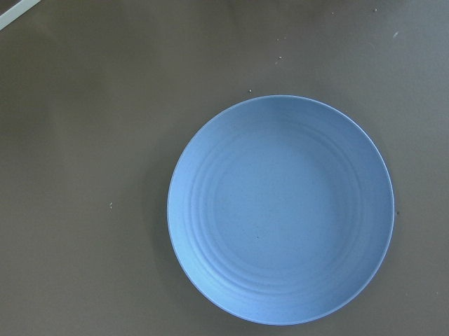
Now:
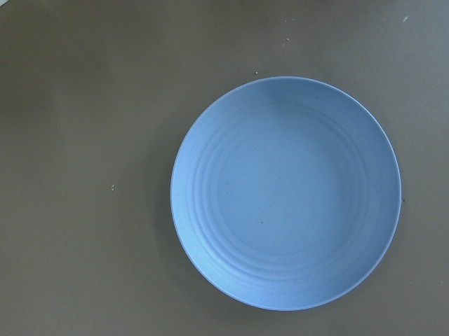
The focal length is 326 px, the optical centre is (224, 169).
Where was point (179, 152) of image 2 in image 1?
[176, 170]
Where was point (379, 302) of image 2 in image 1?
[376, 314]
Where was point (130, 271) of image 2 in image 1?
[129, 288]
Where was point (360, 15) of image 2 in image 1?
[351, 32]
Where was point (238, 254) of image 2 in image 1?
[235, 269]
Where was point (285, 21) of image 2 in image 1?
[277, 39]
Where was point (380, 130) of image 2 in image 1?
[372, 145]
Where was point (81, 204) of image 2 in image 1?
[80, 223]
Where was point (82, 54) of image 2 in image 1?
[79, 76]
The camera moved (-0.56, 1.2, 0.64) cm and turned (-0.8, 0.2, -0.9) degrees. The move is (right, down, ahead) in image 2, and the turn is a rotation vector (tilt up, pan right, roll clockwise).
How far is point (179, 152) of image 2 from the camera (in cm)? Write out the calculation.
Same point in image 1: (176, 170)
Lens distortion: small
Corrected for the turn = (176, 170) rotated by (0.8, -0.2, 0.9) degrees = (175, 165)
Shift in y = 165 - 152 = 13 px
Pixels from centre = 165 - 169 = -4 px
Depth = (focal length × move down - pixels from centre × move ahead) / shift = (326 × 1.2 - (-4) × 0.64) / 13 = (391.2 - (-2.56)) / 13 = 393.76 / 13 = 30.3 cm
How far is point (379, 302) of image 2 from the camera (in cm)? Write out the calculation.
Same point in image 1: (376, 314)
Lens distortion: small
Corrected for the turn = (376, 314) rotated by (0.8, -0.2, 0.9) degrees = (371, 311)
Shift in y = 311 - 302 = 9 px, too small to triangulate
Depth ≈ 34.3 cm
